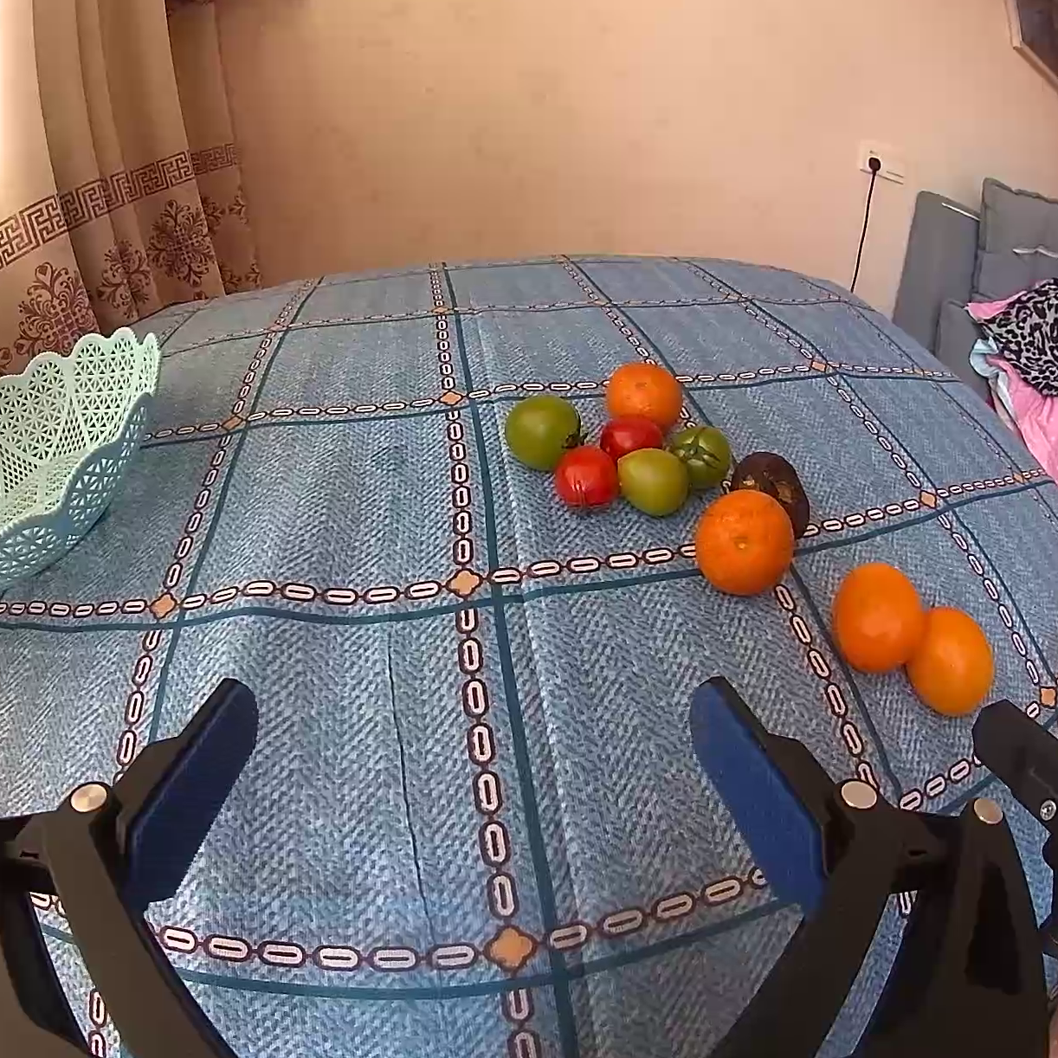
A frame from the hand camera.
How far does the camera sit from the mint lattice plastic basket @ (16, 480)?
25.7cm
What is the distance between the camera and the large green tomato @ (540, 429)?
22.7cm
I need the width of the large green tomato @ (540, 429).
3.5cm
